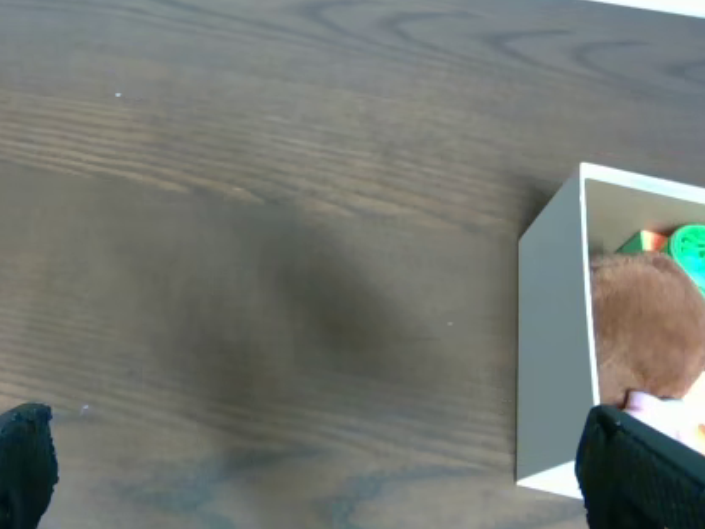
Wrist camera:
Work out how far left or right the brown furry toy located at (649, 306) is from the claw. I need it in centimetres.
right by 19.4
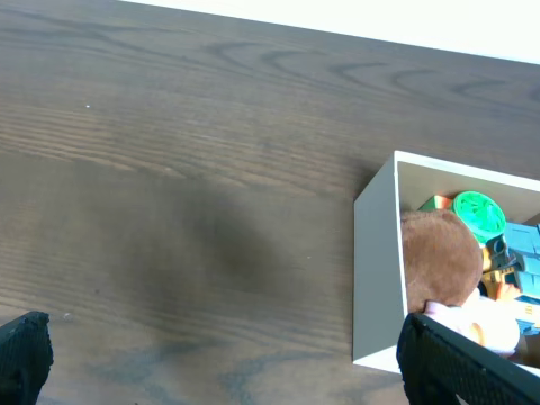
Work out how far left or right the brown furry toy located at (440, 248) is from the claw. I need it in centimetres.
right by 19.0
